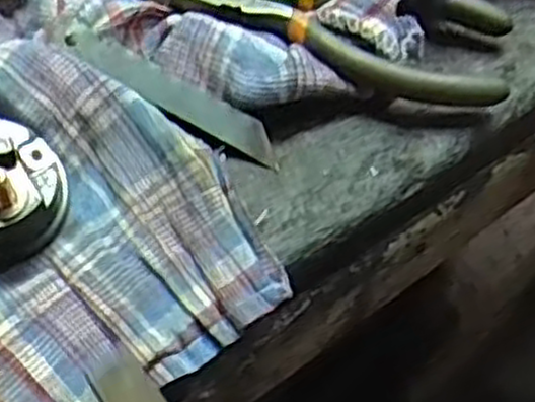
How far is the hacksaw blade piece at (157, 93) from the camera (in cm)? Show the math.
Endpoints: (62, 35), (273, 153)
Real size ≈ 8.4 cm
Size in the image = √((273 − 62)² + (153 − 35)²) = 242 px
Focal length ≈ 790 px
Depth = focal length × real size / size in the image = 790 × 8.4 / 242 = 27.4 cm
